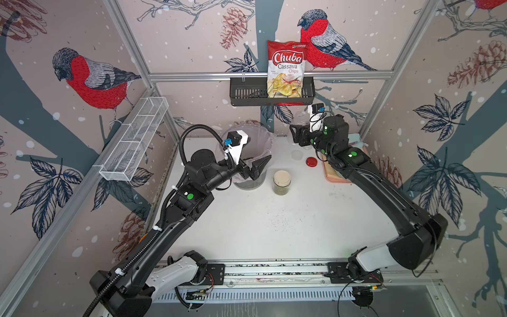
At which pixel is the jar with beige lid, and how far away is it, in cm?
(282, 178), 90.8 cm
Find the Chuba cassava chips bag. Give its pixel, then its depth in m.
(286, 60), 0.859 m
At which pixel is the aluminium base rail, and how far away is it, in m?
(305, 274), 0.756 m
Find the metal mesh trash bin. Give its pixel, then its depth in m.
(255, 184), 0.965 m
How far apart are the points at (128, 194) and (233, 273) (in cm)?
55.3
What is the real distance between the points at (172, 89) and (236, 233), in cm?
81.3
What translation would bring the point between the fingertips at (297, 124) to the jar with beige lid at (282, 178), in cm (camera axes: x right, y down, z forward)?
-4.1, 23.2, 16.4
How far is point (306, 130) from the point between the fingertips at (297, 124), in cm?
10.8
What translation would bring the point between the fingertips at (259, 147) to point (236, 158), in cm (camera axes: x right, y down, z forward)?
-6.5, 3.2, -8.0
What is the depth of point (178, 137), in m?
1.260
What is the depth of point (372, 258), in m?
0.583
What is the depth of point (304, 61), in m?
0.874
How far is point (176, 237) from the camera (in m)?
0.455
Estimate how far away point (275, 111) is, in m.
1.169
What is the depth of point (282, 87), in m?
0.900
